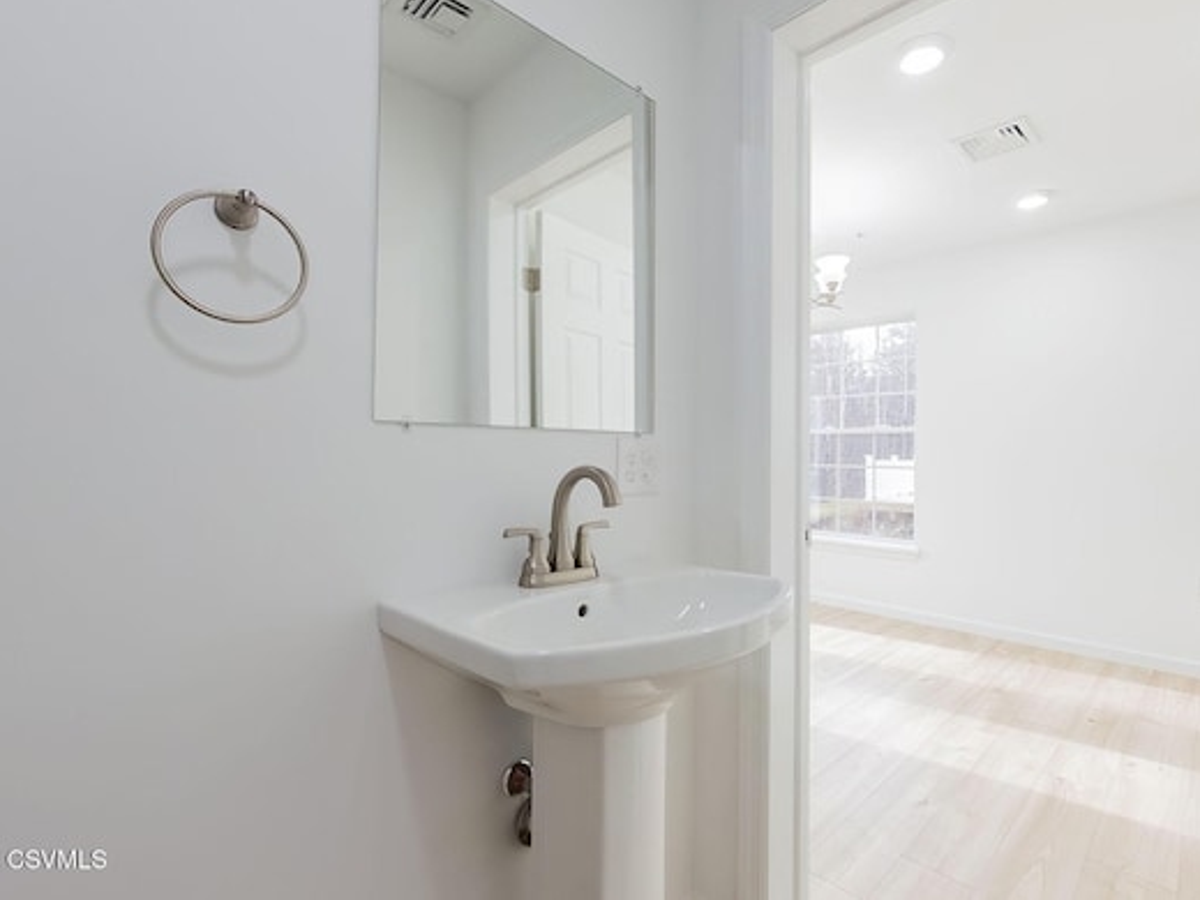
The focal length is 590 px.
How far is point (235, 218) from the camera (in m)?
0.803
